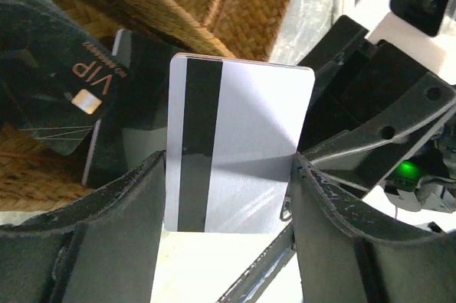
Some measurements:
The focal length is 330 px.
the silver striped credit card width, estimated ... 54 mm
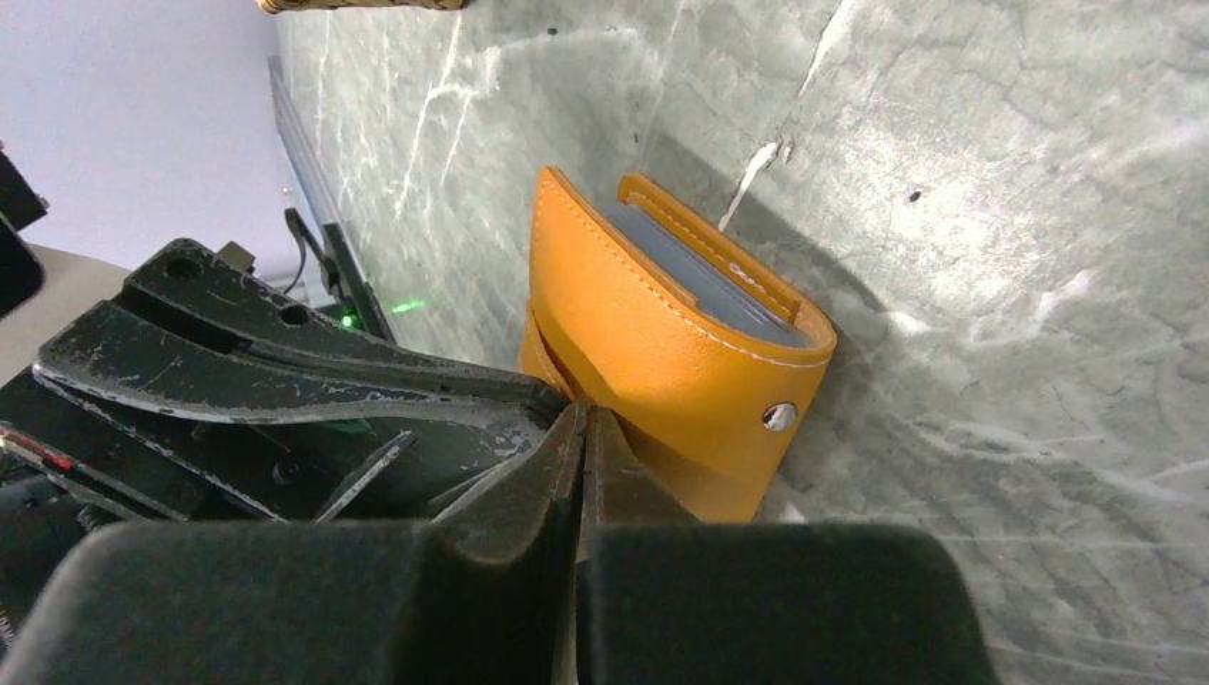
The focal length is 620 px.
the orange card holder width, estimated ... 46 mm
